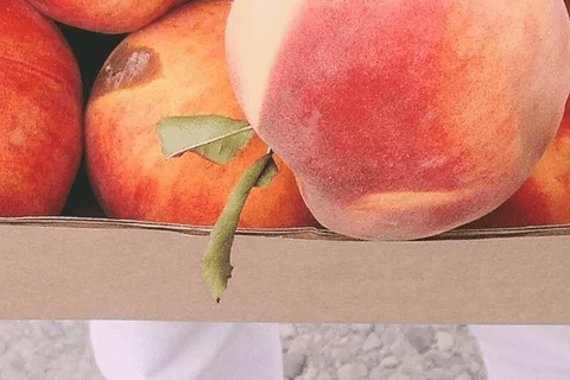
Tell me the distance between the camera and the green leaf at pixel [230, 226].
16.4 in
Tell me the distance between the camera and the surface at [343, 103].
16.2 in
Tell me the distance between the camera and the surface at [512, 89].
16.3 in
